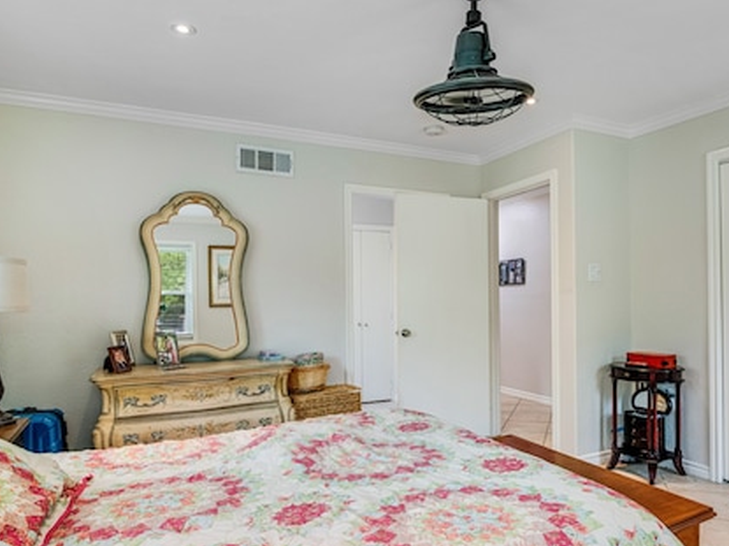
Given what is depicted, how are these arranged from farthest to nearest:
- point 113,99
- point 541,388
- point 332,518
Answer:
point 541,388 > point 113,99 > point 332,518

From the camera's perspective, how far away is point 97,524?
1.32 metres

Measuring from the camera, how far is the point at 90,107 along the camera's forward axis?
3489 mm

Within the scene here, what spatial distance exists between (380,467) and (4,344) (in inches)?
106

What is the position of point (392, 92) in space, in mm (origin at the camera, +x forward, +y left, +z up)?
(3154, -179, 1051)

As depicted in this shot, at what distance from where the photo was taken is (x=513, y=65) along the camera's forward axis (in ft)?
9.02

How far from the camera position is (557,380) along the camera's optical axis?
352 centimetres

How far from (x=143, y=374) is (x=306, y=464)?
1.84 meters

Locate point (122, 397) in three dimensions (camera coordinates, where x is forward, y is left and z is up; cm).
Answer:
(307, 131, -69)

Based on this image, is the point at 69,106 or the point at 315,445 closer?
the point at 315,445

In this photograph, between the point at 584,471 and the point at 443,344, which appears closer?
the point at 584,471

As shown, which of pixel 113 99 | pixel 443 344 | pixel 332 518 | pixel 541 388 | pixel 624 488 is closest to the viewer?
pixel 332 518

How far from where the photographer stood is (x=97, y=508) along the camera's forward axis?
4.69 feet

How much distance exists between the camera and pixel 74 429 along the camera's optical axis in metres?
3.37

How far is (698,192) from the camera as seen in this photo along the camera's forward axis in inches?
125

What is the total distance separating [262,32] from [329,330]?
2067 millimetres

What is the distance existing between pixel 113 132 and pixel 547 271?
4.32m

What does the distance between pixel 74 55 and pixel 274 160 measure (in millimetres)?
1313

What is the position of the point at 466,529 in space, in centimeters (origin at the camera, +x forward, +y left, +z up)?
(115, -23, -58)

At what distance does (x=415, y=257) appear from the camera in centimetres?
406

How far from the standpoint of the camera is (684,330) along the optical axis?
3239 mm

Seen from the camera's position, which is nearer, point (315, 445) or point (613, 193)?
point (315, 445)

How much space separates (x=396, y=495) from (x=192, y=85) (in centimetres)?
265
